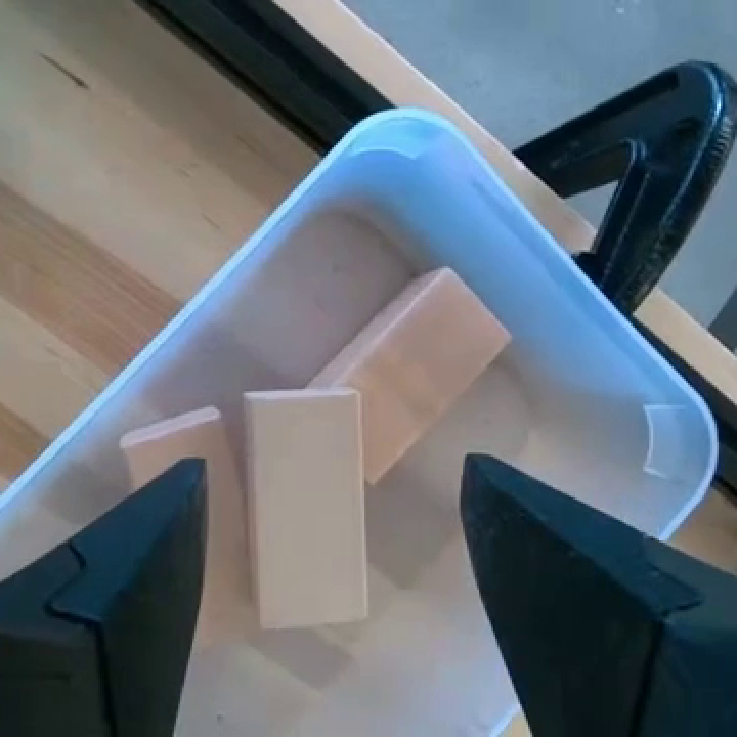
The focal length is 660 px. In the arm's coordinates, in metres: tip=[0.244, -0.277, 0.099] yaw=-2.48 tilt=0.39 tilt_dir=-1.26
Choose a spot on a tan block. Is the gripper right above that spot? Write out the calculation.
Tan block: pixel (304, 422)
Spot straight below the gripper: (283, 442)
Gap right in the image ≈ 0.005 m
Gap up in the image ≈ 0.005 m
Image right, in the arm's axes = (cos(yaw), sin(yaw)) = (cos(-2.48), sin(-2.48)) = (-0.789, -0.614)
Image up, in the arm's axes = (-sin(yaw), cos(yaw)) = (0.614, -0.789)
Move = gap right × image right + gap up × image up = 0.005 × (-0.789, -0.614) + 0.005 × (0.614, -0.789) = (-0.001, -0.007) m
Goal = tip + move = (0.244, -0.277) + (-0.001, -0.007) = (0.243, -0.284) m
Distance to move = √((-0.001)² + (-0.007)²) = 0.007 m
Lined up (within 0.02 m)? 0.007 < 0.02, so yes
